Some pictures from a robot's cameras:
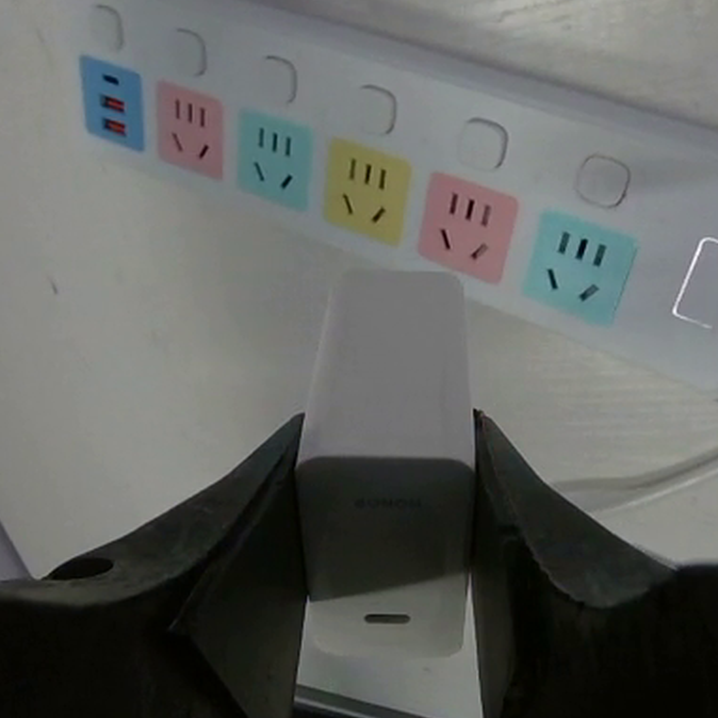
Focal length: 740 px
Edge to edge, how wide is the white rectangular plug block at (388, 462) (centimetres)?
2.7 centimeters
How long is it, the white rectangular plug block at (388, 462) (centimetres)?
7.8 centimeters
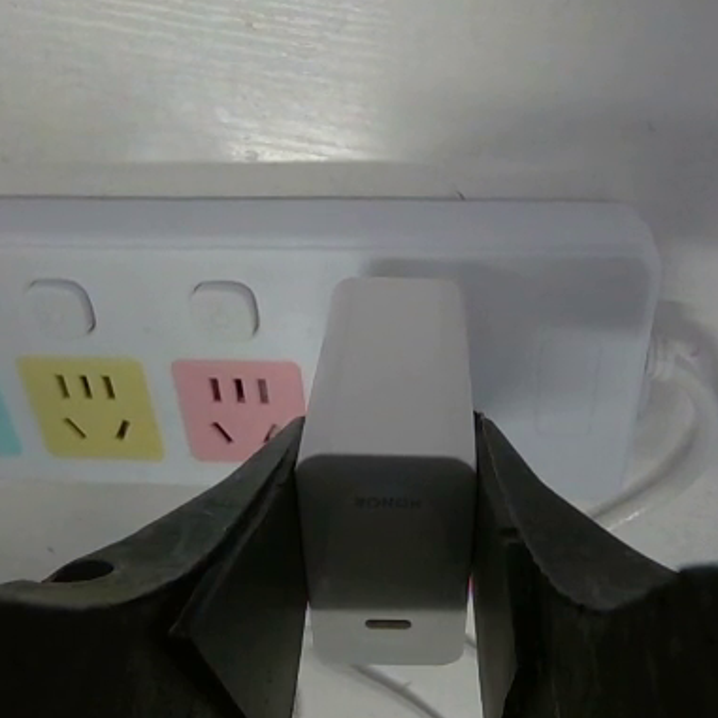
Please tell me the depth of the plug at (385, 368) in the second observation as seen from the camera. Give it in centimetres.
13.4 centimeters
